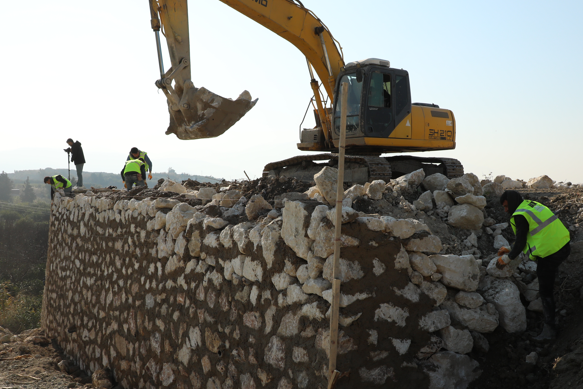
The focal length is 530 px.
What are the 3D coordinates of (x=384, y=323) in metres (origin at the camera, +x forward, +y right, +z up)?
(3.64, 0.66, -0.91)

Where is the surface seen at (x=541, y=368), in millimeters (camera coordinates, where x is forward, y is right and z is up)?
(3740, 1837, -1273)

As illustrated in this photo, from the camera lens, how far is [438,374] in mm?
3700

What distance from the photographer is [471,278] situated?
12.9ft

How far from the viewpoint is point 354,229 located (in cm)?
364

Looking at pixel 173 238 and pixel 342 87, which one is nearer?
pixel 342 87

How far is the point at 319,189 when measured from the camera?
4.89m

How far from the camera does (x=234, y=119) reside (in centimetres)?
760

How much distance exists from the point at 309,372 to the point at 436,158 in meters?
6.03

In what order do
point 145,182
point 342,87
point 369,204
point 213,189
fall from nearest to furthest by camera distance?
point 342,87 → point 369,204 → point 213,189 → point 145,182

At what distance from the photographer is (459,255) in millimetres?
4168

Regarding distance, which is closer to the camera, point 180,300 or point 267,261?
point 267,261

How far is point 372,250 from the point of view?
368cm

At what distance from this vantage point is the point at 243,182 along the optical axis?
9.21 metres

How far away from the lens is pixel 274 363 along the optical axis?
398 centimetres

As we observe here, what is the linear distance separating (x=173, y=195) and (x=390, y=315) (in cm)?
471

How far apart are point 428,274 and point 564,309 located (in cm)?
136

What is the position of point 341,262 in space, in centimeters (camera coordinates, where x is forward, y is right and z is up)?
(354, 34, -46)

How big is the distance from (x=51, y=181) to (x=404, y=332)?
428 inches

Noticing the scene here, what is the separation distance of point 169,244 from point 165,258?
24 centimetres

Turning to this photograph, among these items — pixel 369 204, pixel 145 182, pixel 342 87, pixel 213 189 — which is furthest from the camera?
pixel 145 182

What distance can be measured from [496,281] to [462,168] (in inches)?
193

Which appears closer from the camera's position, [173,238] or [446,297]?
[446,297]
